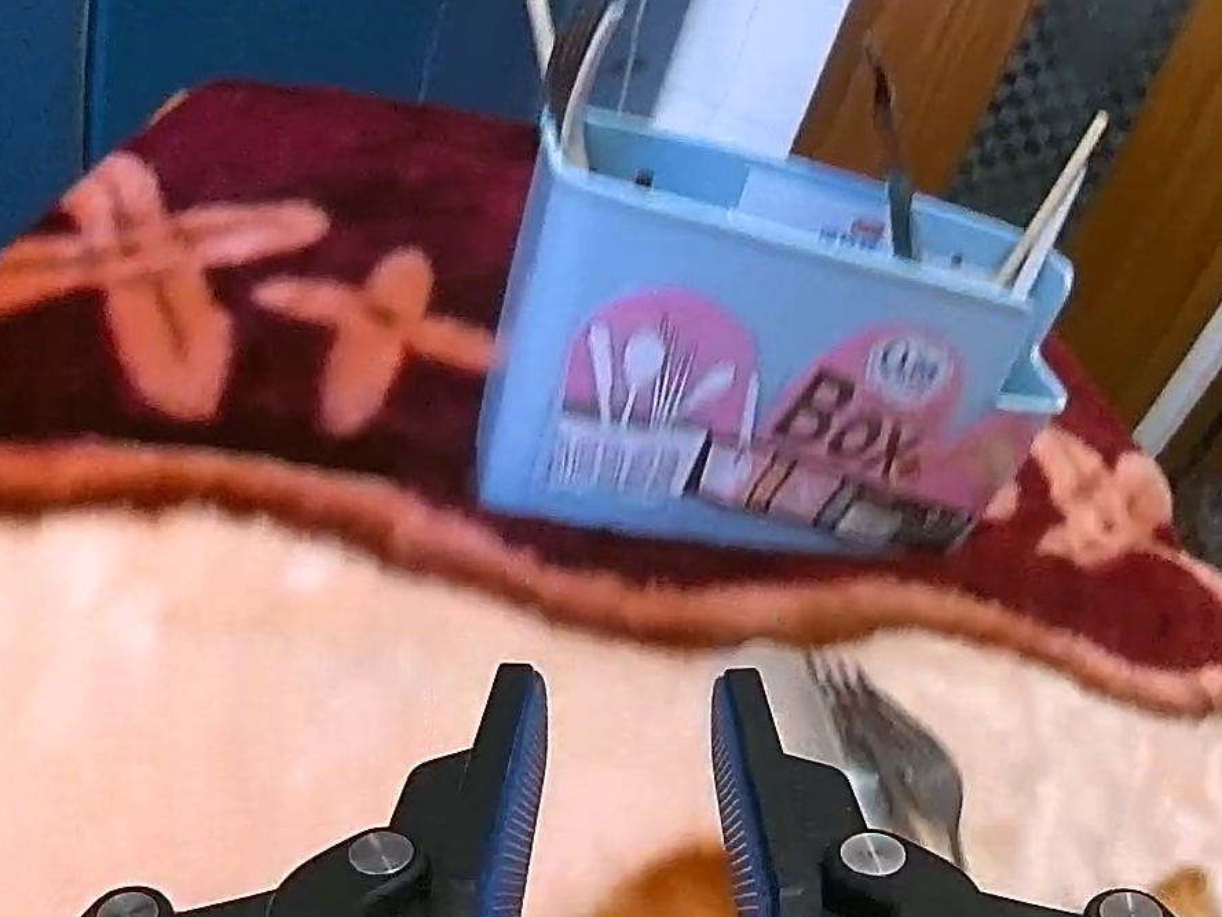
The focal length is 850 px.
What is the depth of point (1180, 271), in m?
1.29
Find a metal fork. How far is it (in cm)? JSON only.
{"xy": [918, 780], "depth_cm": 21.0}
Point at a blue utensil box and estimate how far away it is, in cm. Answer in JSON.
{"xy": [720, 357], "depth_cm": 22.5}
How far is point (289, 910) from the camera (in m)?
0.07
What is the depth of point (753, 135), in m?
1.57
